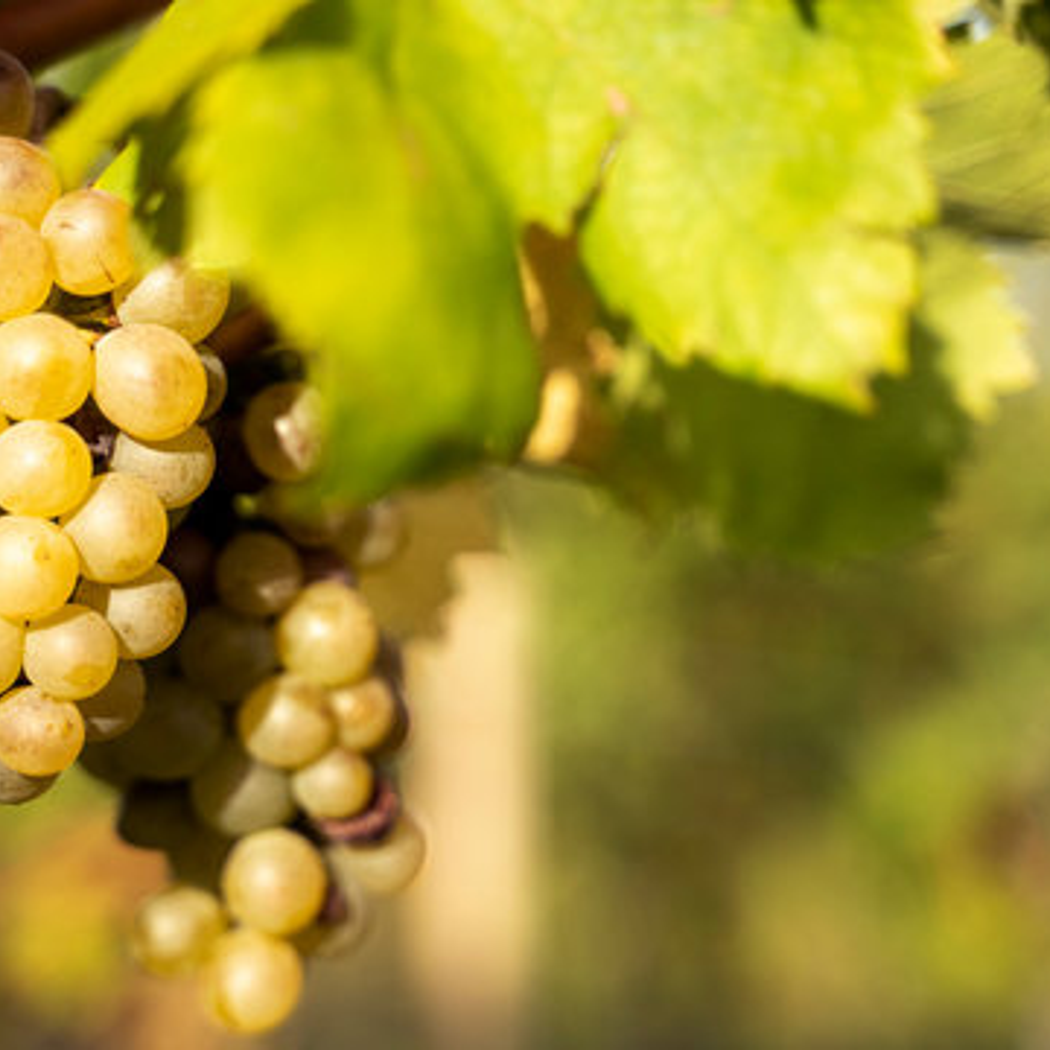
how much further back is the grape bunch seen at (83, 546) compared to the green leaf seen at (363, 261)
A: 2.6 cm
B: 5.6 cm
B

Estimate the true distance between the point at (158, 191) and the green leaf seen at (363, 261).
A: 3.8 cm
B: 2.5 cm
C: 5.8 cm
C

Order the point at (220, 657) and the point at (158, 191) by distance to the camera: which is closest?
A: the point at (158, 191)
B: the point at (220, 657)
A

